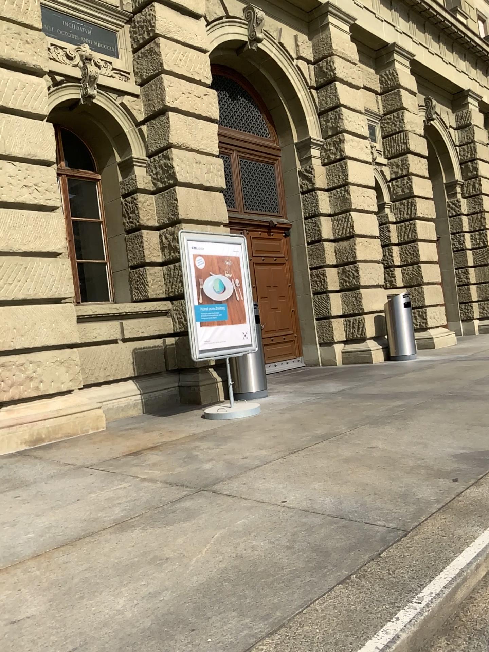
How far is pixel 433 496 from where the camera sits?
2785mm

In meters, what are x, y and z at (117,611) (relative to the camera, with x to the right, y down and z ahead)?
(-0.46, 1.07, 1.99)

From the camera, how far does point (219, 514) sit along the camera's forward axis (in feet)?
9.31

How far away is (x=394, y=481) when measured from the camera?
3094 millimetres

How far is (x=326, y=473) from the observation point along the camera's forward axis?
132 inches

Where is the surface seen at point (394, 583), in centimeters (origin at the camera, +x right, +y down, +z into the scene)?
(55, 96, 197)

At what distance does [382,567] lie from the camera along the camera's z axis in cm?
209

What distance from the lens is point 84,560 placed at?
2.46 metres

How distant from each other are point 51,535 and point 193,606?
1176 mm

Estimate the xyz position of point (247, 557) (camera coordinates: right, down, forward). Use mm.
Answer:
(16, 1013, 2305)

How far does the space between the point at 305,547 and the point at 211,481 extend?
117cm

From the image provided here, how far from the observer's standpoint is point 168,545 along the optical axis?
2.52m

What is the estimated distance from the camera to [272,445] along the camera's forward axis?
13.7 ft

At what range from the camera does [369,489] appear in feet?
9.90
